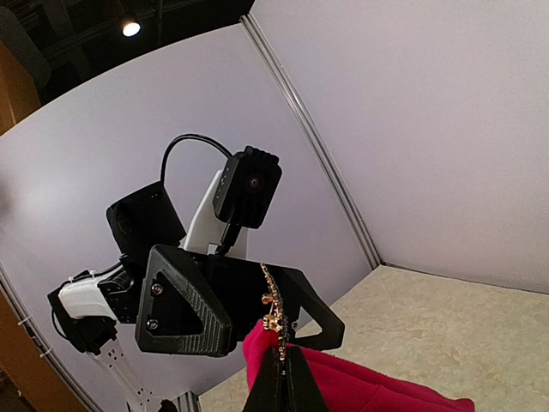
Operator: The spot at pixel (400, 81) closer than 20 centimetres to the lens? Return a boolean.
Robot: False
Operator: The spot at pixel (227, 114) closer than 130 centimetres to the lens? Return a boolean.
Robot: True
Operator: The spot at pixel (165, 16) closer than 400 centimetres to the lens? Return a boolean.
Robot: True
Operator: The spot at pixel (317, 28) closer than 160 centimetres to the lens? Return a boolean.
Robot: True
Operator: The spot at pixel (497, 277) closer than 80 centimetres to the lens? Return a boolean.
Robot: True
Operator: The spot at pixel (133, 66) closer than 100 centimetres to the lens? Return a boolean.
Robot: True
